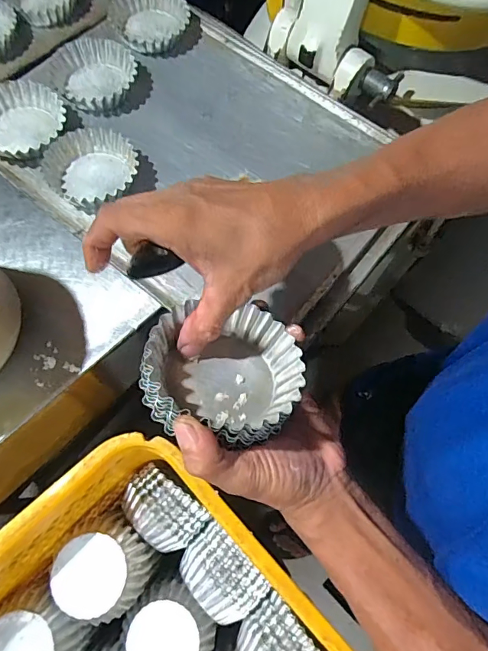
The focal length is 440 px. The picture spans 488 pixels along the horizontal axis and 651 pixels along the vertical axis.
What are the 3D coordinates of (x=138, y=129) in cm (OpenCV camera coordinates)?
(-12.7, -23.6, 52.4)

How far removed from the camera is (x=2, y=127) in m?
0.511

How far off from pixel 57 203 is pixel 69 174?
46mm

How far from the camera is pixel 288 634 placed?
45.0cm

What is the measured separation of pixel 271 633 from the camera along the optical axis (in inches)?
17.87

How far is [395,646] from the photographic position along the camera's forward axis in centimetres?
25.5

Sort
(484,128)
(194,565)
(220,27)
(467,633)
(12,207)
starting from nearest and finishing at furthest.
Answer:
(467,633) < (484,128) < (194,565) < (12,207) < (220,27)

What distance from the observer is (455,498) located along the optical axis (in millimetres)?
306

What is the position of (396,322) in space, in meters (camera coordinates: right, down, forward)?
(0.468, -0.008, 1.338)

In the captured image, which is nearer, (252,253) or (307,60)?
(252,253)

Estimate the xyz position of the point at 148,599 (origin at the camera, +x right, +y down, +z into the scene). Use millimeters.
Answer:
(-104, 299, 477)

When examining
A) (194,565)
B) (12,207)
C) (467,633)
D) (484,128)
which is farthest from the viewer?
(12,207)

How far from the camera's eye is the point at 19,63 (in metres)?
0.572

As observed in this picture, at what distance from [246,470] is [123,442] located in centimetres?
20.5

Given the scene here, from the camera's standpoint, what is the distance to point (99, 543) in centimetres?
45.7

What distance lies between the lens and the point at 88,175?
0.493 metres

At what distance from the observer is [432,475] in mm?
346

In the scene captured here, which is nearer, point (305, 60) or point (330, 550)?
point (330, 550)

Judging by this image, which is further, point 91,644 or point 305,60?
point 305,60

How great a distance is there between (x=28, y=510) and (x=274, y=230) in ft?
1.108

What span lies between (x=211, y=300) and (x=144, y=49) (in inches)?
17.93

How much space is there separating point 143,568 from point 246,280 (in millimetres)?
368

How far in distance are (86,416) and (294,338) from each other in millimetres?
429
